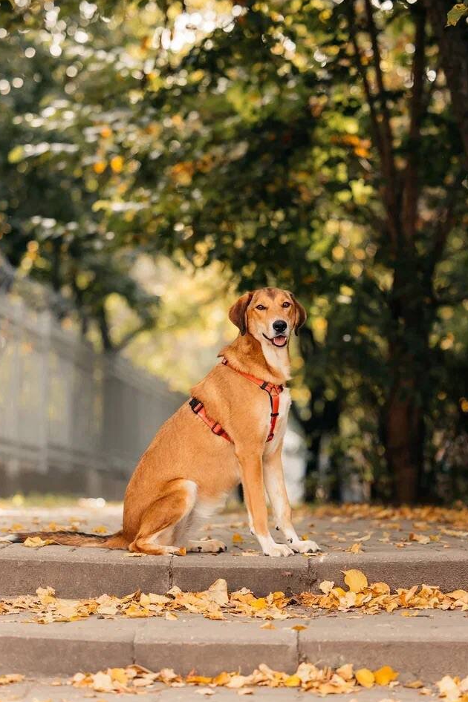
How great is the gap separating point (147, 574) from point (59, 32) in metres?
9.16

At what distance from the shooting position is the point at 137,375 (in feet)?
83.3

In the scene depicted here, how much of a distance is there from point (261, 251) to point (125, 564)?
22.6 feet

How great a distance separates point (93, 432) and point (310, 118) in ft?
32.0

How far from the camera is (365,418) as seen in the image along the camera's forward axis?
45.2 feet

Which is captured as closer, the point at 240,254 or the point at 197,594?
the point at 197,594

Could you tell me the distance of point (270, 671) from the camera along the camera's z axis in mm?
4947

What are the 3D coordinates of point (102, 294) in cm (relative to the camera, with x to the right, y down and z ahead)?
(-239, -104, 2098)

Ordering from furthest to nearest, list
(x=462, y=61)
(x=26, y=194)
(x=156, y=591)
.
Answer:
(x=26, y=194), (x=462, y=61), (x=156, y=591)

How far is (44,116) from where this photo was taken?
1362 cm

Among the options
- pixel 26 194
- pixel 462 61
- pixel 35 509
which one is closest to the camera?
pixel 462 61

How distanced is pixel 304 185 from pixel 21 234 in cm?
804

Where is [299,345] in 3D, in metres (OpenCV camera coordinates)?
(0.88, -0.07, 15.41)

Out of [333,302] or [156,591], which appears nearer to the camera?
[156,591]

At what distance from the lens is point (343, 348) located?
12501 millimetres

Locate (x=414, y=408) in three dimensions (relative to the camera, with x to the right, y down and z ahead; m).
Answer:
(1.99, 0.63, 12.59)

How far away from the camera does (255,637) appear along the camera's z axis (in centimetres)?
508

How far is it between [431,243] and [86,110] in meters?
4.28

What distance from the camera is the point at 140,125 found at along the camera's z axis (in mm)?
12916

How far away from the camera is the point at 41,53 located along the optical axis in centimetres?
1842

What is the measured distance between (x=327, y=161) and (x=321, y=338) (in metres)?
5.00

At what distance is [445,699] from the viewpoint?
4.68 meters

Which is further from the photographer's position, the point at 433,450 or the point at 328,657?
the point at 433,450
